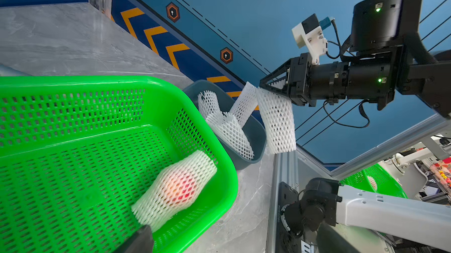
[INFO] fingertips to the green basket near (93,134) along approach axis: 205 millimeters.
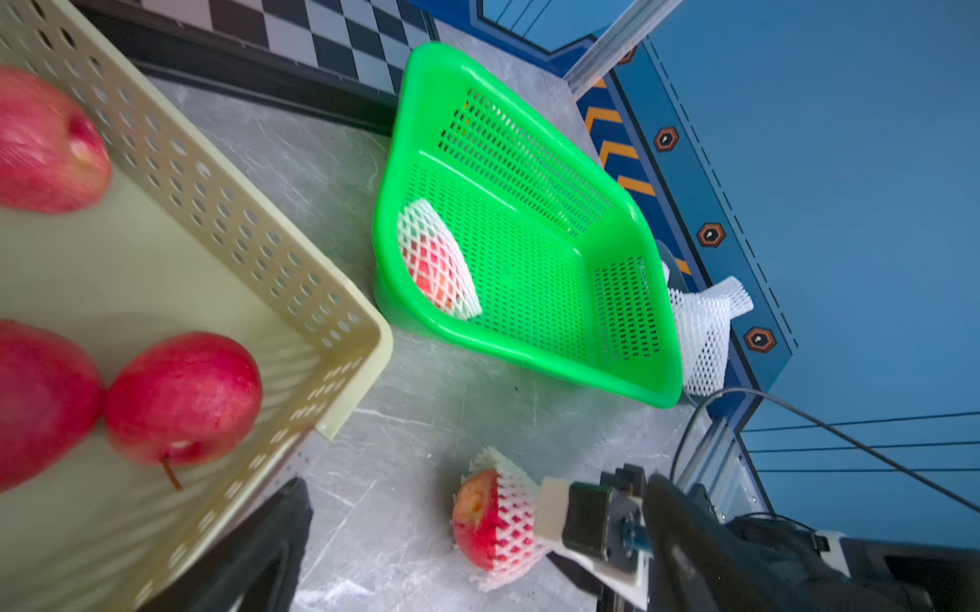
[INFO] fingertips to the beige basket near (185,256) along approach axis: 143 millimeters.
